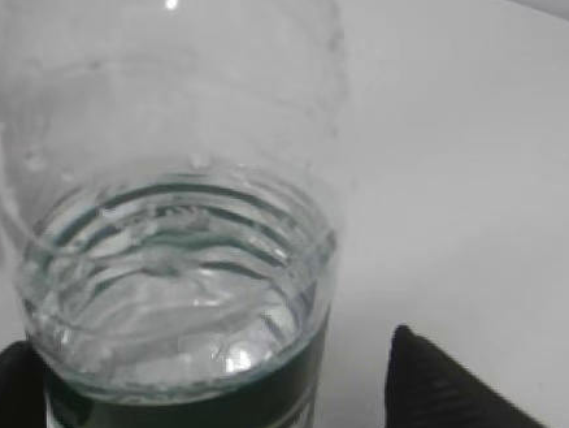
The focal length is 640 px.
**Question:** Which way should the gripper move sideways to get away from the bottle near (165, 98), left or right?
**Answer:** right

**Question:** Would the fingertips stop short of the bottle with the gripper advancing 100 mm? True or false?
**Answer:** True.

